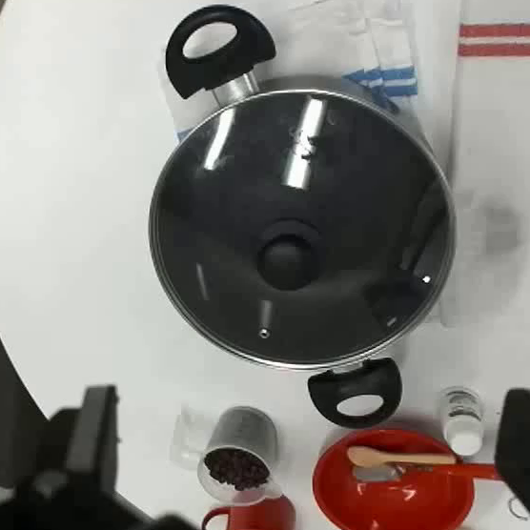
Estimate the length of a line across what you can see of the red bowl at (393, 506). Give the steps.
True size ≈ 16.8 cm
Opposite edges: (314, 487), (473, 487)
Size in pixels = 473 − 314 = 159 px
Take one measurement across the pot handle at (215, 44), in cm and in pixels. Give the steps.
True size ≈ 7.9 cm
Opposite edges: (165, 70), (261, 22)
Size in pixels = √((261 − 165)² + (70 − 22)²) = 107 px
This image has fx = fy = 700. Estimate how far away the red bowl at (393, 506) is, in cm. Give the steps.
Distance = focal length × true size / size in pixels = 700 × 16.8 / 159 = 74.0 cm
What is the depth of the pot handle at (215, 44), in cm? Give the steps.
Distance = focal length × true size / size in pixels = 700 × 7.9 / 107 = 51.7 cm
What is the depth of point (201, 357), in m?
0.794
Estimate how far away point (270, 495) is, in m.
0.819
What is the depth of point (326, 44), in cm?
58.7
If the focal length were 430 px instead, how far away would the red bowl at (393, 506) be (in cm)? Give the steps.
Distance = focal length × true size / size in pixels = 430 × 16.8 / 159 = 45.4 cm
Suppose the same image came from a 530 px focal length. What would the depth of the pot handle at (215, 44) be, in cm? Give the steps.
Distance = focal length × true size / size in pixels = 530 × 7.9 / 107 = 39.1 cm
